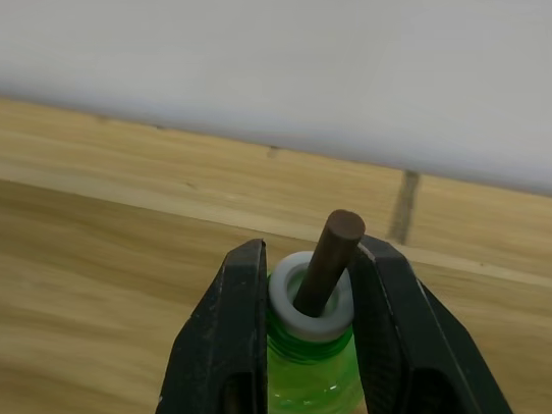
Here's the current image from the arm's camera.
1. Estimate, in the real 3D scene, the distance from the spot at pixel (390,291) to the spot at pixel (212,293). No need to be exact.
3 centimeters
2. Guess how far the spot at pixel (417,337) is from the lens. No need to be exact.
6 centimeters
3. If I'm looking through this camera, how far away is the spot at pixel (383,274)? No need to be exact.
7 centimeters
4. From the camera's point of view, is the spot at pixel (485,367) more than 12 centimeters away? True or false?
false
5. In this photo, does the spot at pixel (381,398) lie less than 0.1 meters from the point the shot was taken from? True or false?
true
